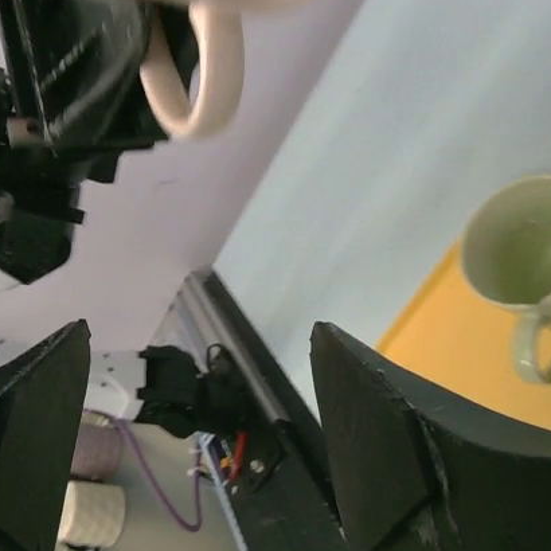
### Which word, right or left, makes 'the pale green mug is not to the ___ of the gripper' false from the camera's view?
right

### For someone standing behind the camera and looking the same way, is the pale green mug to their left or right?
right

